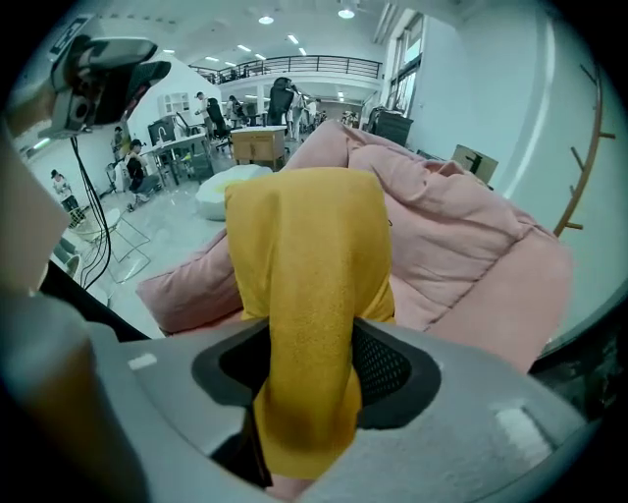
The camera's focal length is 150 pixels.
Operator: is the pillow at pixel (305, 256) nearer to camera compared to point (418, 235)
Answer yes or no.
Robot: yes
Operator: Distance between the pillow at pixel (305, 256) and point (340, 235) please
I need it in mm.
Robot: About 27 mm.
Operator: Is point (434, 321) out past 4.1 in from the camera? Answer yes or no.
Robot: yes
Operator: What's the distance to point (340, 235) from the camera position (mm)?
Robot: The camera is 99 mm from point (340, 235).
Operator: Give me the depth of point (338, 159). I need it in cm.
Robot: Around 32 cm.
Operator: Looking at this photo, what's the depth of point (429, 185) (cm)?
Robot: Somewhere near 20 cm.
